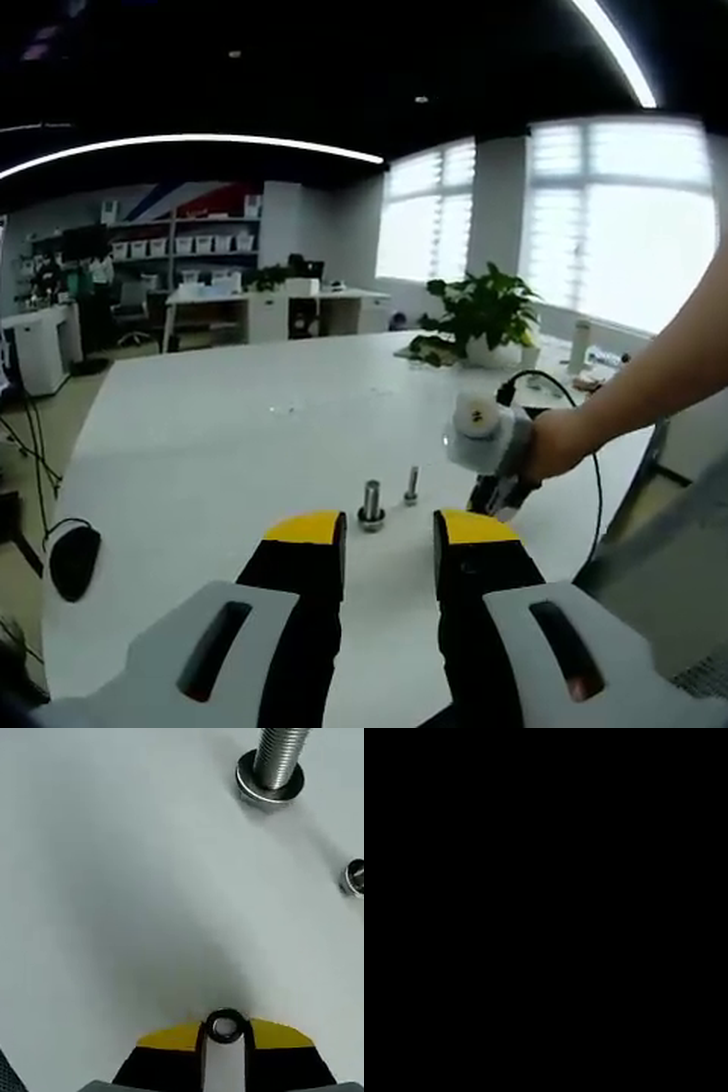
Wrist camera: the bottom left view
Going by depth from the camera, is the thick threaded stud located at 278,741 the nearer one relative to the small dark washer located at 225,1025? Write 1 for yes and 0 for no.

1

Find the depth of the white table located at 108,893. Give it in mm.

138 mm

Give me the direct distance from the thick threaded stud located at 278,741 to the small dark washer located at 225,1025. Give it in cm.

13.0 cm

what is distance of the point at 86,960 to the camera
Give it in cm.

13.5 cm

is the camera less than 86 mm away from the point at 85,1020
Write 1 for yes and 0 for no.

0

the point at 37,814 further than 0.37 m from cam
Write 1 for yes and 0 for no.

0

